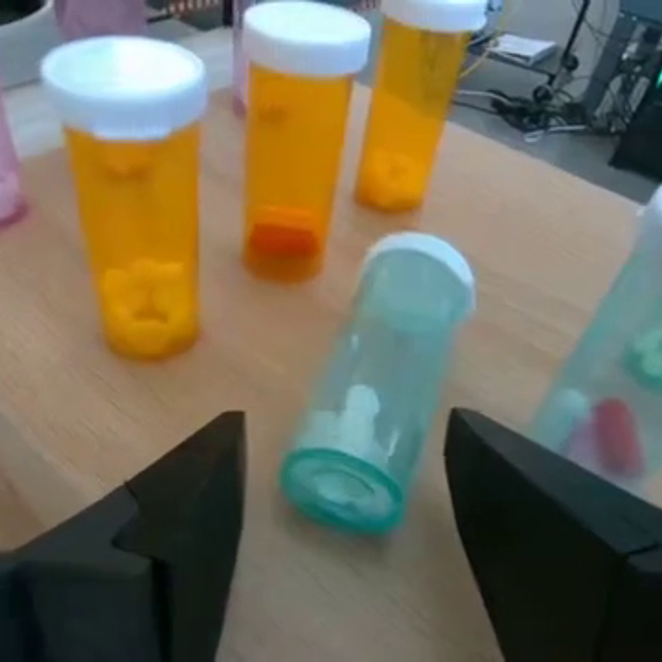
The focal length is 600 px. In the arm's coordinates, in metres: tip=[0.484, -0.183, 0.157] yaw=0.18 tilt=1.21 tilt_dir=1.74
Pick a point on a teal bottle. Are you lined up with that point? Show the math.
Teal bottle: pixel (374, 377)
Where the gripper would land, going straight down: (349, 434)
Gap right in the image ~ 0.003 m
Gap up in the image ~ 0.005 m
Image right, in the arm's axes = (cos(yaw), sin(yaw)) = (cos(0.18), sin(0.18)) = (0.984, 0.179)
Image up, in the arm's axes = (-sin(yaw), cos(yaw)) = (-0.179, 0.984)
Move = gap right * image right + gap up * image up = 0.003 * (0.984, 0.179) + 0.005 * (-0.179, 0.984) = (0.002, 0.005) m
New position = tip + move = (0.484, -0.183) + (0.002, 0.005) = (0.486, -0.178) m
Distance to move = sqrt(0.002**2 + 0.005**2) = 0.005 m
Lined up (within 0.02 m)? 0.005 < 0.02, so yes
